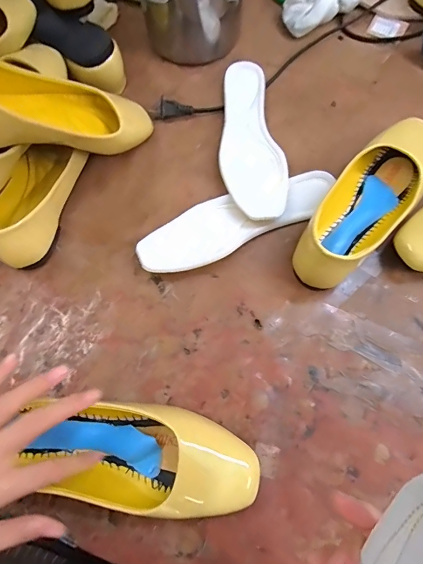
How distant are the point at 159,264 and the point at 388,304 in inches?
9.75

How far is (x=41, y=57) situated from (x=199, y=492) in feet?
1.646

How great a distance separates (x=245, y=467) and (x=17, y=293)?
0.973 ft

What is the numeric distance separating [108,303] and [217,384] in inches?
5.76

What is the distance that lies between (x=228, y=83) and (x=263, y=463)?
0.450 meters

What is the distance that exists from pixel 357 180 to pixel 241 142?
0.477 ft

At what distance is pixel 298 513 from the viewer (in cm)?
32.4

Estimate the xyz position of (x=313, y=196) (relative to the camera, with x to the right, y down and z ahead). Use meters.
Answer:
(0.117, -0.098, 0.418)

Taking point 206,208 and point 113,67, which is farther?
point 113,67

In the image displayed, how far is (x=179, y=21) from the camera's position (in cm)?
47.3

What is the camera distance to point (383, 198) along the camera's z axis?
0.429m

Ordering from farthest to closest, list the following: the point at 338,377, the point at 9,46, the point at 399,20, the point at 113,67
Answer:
the point at 399,20 → the point at 113,67 → the point at 9,46 → the point at 338,377

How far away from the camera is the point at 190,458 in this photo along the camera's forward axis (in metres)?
0.306

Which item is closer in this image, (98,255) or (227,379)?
(227,379)

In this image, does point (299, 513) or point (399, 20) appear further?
point (399, 20)

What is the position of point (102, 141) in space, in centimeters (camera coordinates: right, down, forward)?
(-11.6, -14.9, 38.6)

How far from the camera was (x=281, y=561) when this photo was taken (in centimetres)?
31.0

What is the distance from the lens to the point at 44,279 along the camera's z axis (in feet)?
1.338

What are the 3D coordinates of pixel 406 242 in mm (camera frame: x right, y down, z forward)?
(207, -42, 386)

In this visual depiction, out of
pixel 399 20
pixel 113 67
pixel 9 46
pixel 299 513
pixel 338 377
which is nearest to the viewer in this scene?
pixel 299 513

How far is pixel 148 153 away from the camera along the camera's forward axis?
46.8 centimetres

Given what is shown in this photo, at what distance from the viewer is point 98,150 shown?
39.5 cm

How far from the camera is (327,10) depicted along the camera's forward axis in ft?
1.710
